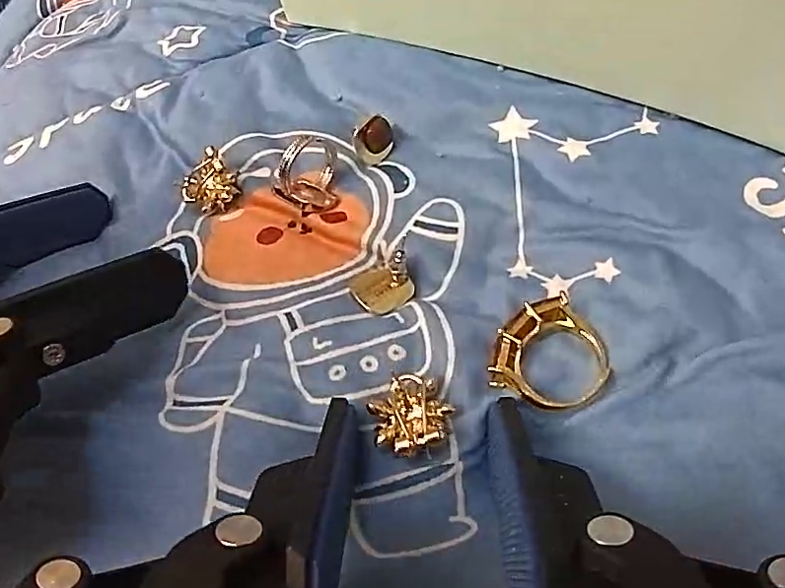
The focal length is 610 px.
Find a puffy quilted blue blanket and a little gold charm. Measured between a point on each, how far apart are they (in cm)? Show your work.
Puffy quilted blue blanket: pixel (767, 333), depth ≈ 12.1 cm
Little gold charm: pixel (385, 291), depth ≈ 14.4 cm
Difference across the image ≈ 8.8 cm
Depth difference = 14.4 - 12.1 = 2.3 cm
Distance = sqrt(difference across the image^2 + depth difference^2) = sqrt(8.8^2 + 2.3^2) = 9.1 cm
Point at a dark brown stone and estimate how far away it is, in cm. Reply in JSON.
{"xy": [375, 136], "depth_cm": 17.6}
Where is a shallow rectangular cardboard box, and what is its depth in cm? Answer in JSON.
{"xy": [550, 18], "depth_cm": 16.7}
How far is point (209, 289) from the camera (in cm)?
15.1
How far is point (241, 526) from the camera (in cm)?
7.8
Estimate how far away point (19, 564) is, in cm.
10.4
